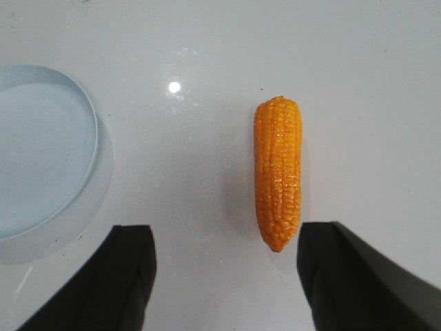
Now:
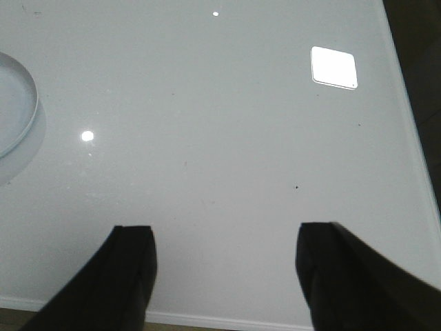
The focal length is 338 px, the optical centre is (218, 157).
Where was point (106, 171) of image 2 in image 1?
[186, 213]
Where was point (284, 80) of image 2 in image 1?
[426, 38]
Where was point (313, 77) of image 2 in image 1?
out of view
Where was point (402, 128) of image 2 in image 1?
out of view
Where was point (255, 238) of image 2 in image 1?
hidden
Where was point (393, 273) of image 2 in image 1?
on the gripper
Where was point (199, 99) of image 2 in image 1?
[297, 91]
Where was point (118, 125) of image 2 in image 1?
[195, 145]
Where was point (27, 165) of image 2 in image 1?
[96, 213]
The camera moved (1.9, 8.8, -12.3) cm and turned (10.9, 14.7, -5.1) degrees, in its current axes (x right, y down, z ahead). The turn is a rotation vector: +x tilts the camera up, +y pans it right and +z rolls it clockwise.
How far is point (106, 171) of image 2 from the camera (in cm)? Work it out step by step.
Same point in image 1: (186, 213)
Lens distortion: small
Without the rotation = (186, 213) rotated by (-10.9, -14.7, 5.1) degrees = (81, 281)
Parallax in y = 281 - 171 = 110 px
Pixels from centre = 281 - 157 = 124 px
Depth = (focal length * move down - pixels from centre * move ahead) / parallax = (338 * 8.8 - 124 * (-12.3)) / 110 = (2974.4 - (-1525.2)) / 110 = 4499.6 / 110 = 40.9 cm
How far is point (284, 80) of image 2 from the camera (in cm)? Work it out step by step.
Same point in image 1: (426, 38)
Lens distortion: small
Without the rotation = (426, 38) rotated by (-10.9, -14.7, 5.1) degrees = (321, 128)
Parallax in y = 128 - 80 = 48 px
Pixels from centre = 128 - 157 = -29 px
Depth = (focal length * move down - pixels from centre * move ahead) / parallax = (338 * 8.8 - (-29) * (-12.3)) / 48 = (2974.4 - 356.7) / 48 = 2617.7 / 48 = 54.5 cm
